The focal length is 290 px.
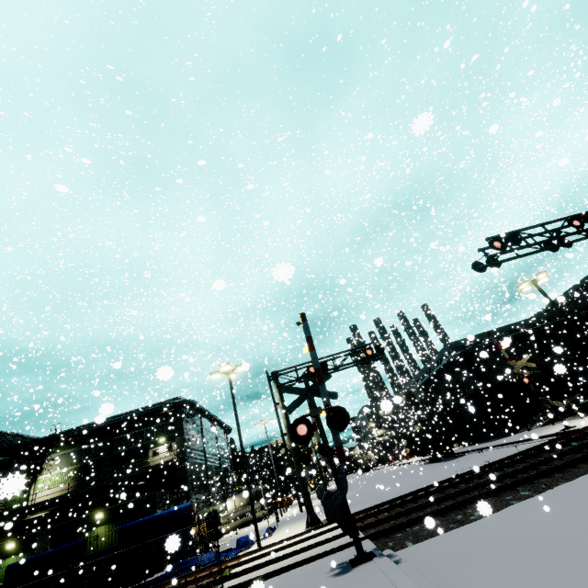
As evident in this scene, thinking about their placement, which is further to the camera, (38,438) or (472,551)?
(38,438)

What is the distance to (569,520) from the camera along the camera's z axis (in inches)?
255

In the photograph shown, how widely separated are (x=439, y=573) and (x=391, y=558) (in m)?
2.04

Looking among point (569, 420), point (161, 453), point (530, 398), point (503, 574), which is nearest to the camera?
point (503, 574)

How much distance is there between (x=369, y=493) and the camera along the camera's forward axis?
25.4m

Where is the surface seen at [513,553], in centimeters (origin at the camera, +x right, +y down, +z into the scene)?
(439, 520, 589)

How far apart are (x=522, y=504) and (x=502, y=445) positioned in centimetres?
2084

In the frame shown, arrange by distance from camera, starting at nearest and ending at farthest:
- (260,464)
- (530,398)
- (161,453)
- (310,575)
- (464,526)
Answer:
(310,575) < (464,526) < (161,453) < (530,398) < (260,464)

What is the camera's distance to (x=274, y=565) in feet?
34.5

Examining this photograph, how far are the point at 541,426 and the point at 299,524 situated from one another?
81.0ft

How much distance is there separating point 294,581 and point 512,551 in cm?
546

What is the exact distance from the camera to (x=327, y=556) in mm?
9250

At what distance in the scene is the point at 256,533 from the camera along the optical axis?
50.8 feet

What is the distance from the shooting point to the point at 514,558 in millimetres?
5672

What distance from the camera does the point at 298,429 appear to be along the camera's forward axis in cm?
919

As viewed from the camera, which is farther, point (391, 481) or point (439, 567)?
point (391, 481)

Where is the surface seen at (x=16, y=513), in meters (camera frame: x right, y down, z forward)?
(-26.04, 20.60, 27.64)

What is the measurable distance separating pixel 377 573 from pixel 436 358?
3616cm

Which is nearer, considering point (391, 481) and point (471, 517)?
point (471, 517)

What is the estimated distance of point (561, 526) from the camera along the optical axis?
20.7 ft

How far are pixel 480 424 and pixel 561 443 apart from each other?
24229 mm

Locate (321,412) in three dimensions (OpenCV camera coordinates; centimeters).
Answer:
(88, 385, 952)

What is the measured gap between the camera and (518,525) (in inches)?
282
